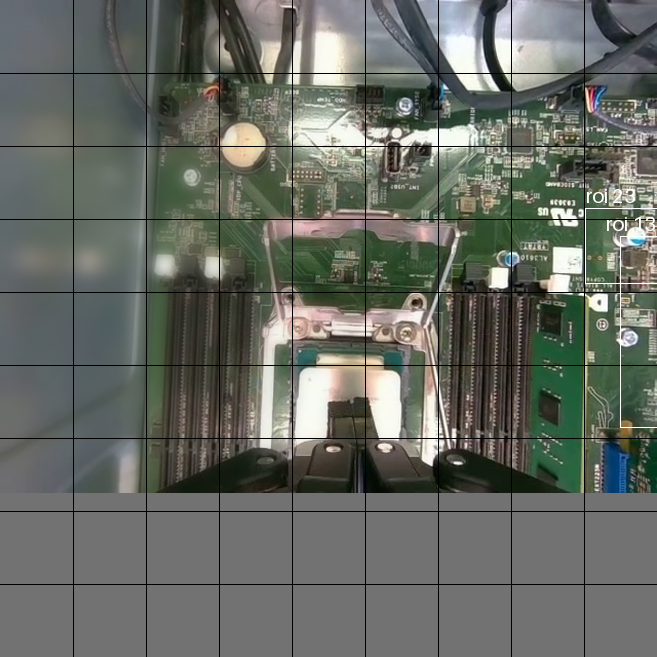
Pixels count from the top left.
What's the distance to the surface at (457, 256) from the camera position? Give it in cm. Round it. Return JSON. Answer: {"result_cm": 18}
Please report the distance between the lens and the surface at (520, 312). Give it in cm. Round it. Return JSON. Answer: {"result_cm": 17}
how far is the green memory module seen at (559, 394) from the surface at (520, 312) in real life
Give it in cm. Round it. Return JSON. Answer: {"result_cm": 4}
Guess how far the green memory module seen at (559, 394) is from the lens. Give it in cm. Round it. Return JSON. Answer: {"result_cm": 15}
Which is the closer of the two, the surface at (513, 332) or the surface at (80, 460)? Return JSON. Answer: {"result": "surface at (80, 460)"}
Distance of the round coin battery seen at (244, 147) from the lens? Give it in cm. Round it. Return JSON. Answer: {"result_cm": 18}
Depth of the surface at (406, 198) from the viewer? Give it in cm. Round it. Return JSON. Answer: {"result_cm": 18}
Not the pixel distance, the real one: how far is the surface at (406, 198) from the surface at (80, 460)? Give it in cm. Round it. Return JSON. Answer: {"result_cm": 16}
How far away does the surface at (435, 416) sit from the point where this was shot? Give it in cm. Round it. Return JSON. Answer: {"result_cm": 18}
